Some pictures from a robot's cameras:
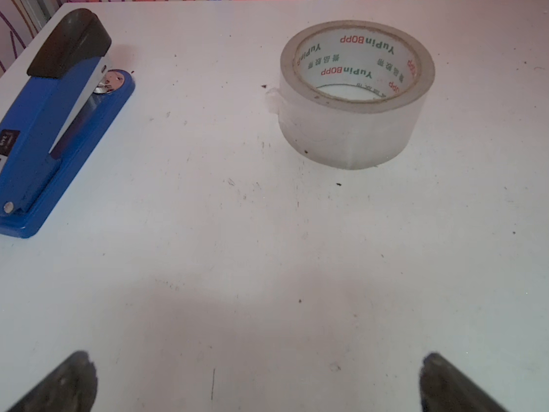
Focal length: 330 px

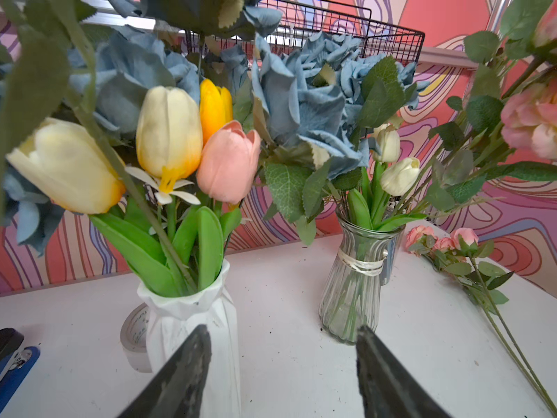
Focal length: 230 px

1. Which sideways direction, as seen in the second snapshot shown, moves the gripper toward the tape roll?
left
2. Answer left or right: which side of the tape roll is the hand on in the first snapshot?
left
